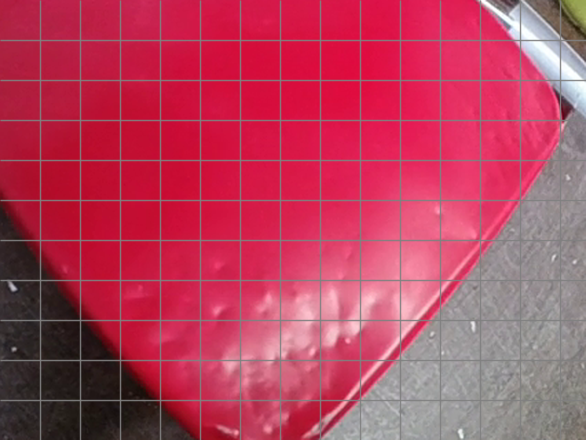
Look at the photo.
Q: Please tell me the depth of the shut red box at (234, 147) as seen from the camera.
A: ~10.7 centimeters.
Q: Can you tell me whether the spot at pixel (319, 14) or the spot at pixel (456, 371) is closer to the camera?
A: The spot at pixel (319, 14).
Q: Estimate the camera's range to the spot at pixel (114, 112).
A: ~9.9 centimeters.
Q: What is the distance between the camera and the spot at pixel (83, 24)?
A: ~10.2 centimeters.
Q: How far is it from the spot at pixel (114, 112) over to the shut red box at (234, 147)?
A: ~2.9 centimeters.
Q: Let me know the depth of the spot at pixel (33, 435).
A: ~12.2 centimeters.
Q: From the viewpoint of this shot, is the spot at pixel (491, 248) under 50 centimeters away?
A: Yep.
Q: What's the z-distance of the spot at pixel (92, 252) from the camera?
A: ~9.1 centimeters.
